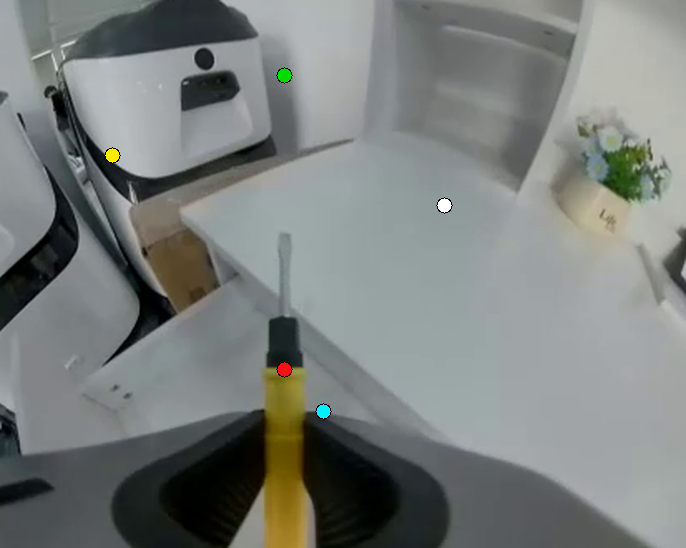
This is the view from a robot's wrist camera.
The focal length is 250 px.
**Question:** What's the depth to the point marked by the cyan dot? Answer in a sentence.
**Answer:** The camera is separated from the point marked by the cyan dot by 0.297 metres.

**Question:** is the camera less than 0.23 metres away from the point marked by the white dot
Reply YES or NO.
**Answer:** NO

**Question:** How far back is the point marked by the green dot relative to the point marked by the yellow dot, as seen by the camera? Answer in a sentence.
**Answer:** Compared with the point marked by the yellow dot, the point marked by the green dot is farther from the lens by 0.323 metres.

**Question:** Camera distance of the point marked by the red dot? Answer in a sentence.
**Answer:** The estimated depth of the point marked by the red dot from the camera is 0.098 metres.

